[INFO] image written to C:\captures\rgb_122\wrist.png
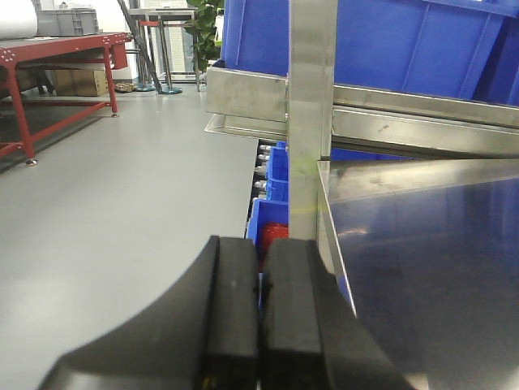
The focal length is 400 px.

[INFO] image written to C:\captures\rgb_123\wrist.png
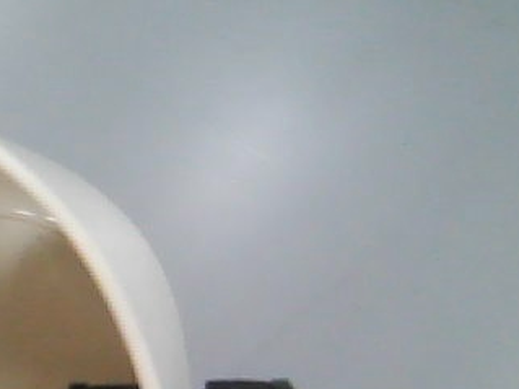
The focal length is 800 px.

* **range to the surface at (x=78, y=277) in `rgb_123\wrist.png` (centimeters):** 18
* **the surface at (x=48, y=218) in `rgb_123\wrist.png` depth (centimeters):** 18
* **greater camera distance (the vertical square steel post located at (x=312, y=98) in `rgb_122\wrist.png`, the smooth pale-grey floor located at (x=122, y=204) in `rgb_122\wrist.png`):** smooth pale-grey floor
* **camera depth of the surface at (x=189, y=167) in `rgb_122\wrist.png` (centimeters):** 237
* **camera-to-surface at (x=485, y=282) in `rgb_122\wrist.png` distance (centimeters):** 33
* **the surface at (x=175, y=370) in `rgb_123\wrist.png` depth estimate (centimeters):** 11
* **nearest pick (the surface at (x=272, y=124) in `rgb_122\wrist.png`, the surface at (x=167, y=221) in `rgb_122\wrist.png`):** surface at (x=272, y=124) in `rgb_122\wrist.png`
